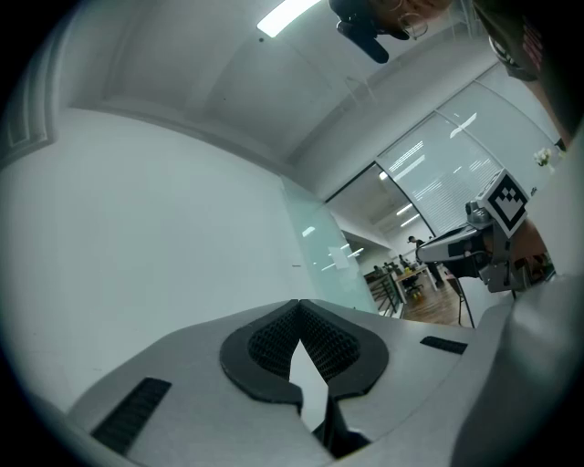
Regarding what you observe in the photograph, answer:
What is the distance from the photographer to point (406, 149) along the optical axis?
1.231m

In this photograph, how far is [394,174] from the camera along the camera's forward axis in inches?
52.55

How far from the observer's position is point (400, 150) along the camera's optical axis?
1288 millimetres

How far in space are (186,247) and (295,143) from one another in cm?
231.8

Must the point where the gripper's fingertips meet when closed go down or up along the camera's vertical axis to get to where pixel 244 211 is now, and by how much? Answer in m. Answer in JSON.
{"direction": "up", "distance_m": 0.204}

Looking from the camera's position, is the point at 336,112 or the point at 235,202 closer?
the point at 235,202

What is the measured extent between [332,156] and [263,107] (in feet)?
4.079

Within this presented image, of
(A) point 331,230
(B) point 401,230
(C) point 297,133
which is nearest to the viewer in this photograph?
(A) point 331,230

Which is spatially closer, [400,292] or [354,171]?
[354,171]

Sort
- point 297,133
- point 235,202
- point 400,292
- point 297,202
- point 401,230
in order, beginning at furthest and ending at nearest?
point 401,230 → point 400,292 → point 297,133 → point 297,202 → point 235,202

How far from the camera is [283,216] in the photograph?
46.78 inches

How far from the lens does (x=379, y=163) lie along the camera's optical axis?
1471mm

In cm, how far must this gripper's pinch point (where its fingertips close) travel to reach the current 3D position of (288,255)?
86.5

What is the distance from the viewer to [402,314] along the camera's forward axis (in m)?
2.424

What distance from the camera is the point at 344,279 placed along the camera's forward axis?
3.718 ft

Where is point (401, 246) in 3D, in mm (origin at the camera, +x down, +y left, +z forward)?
(594, -4657, 5147)

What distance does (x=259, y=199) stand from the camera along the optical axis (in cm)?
109.0

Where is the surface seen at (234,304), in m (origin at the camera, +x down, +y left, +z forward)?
(0.320, 0.271, 0.551)

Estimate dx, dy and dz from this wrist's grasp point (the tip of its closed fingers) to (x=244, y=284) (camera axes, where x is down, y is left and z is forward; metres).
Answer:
(0.199, 0.261, 0.526)

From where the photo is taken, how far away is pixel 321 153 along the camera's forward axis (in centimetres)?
208.0

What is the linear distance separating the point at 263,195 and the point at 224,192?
0.358 m

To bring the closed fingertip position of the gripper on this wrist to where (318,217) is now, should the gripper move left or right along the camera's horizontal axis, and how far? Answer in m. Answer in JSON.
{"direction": "right", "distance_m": 0.252}

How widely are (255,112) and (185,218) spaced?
6.118ft

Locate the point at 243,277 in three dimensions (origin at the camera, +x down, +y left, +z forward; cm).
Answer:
(22.5, 26.2, 65.1)

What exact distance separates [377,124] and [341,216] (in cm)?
199.2

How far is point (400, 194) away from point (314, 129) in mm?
4532

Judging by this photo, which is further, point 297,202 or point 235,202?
point 297,202
